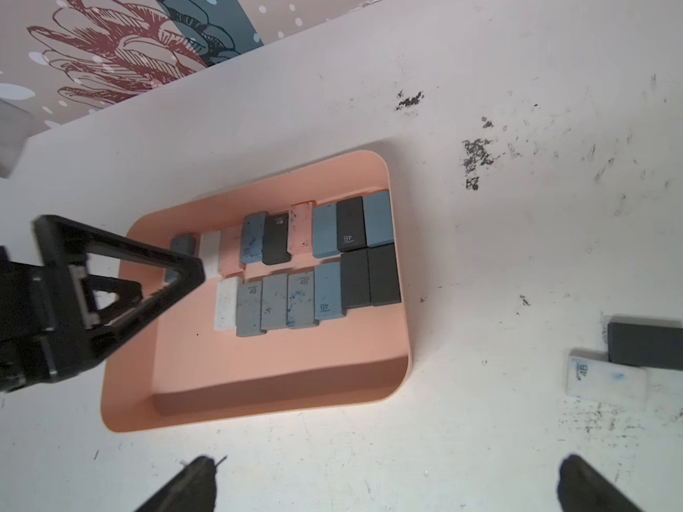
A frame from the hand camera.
Question: If the gripper moved sideways into the white eraser at 605,382, which side of the gripper, left or right, would lead into the contact, as the camera sees it? Answer in JSON.
Answer: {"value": "right"}

Question: A crop window starts centred on the image; to bring it closer to the black eraser at 650,346, should it slide right or left? Answer in JSON.
Answer: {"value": "right"}

Question: To move the white eraser at 605,382 away from the middle of the image, do I slide it right or left? Answer in JSON.
Answer: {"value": "right"}

Question: When the black eraser at 650,346 is dragged toward the photo's centre, which side of it leads, right or left? Answer in JSON.
Answer: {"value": "left"}

